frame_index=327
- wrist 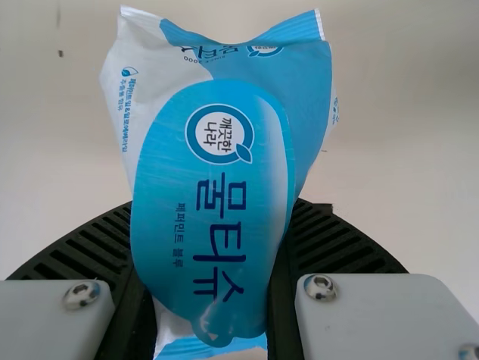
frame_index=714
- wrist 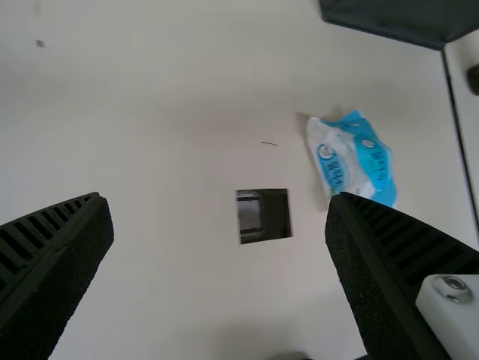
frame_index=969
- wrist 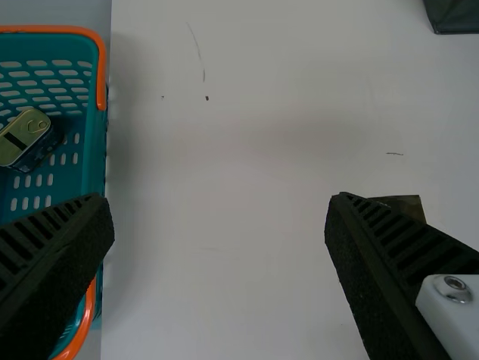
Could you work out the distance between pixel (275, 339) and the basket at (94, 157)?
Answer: 270 millimetres
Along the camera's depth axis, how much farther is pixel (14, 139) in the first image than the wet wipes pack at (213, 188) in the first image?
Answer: 188 millimetres
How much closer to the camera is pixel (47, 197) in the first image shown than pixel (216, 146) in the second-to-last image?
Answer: 68 millimetres
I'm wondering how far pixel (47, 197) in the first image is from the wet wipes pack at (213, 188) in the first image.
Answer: 255 millimetres
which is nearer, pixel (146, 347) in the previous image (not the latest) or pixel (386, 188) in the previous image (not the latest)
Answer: pixel (146, 347) in the previous image (not the latest)
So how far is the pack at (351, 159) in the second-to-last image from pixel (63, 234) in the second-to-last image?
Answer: 325 millimetres
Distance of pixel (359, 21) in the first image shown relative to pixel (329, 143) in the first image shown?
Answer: 136 millimetres
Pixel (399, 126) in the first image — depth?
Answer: 305 millimetres
